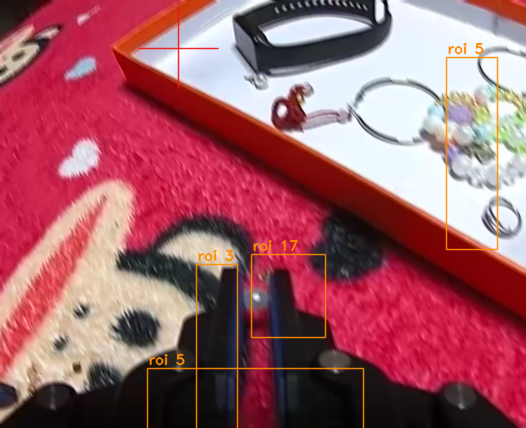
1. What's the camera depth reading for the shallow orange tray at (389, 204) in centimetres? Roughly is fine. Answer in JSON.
{"estimate_cm": 14}
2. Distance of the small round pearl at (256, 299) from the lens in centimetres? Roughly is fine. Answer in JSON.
{"estimate_cm": 14}
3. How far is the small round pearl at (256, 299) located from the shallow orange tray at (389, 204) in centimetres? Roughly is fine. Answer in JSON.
{"estimate_cm": 6}
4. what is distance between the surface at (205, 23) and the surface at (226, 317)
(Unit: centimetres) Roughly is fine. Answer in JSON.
{"estimate_cm": 25}
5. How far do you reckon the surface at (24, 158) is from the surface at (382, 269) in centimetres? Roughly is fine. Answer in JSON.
{"estimate_cm": 23}
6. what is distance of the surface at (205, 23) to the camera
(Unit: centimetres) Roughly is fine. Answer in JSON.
{"estimate_cm": 28}
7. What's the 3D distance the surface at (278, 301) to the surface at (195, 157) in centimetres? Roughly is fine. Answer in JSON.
{"estimate_cm": 12}
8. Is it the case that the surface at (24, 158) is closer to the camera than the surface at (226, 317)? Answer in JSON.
{"estimate": false}
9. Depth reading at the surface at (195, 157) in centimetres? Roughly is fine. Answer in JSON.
{"estimate_cm": 21}
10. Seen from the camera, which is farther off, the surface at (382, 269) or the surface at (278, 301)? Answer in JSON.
{"estimate": "surface at (382, 269)"}
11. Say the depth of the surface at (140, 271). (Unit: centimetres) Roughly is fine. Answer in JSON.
{"estimate_cm": 17}
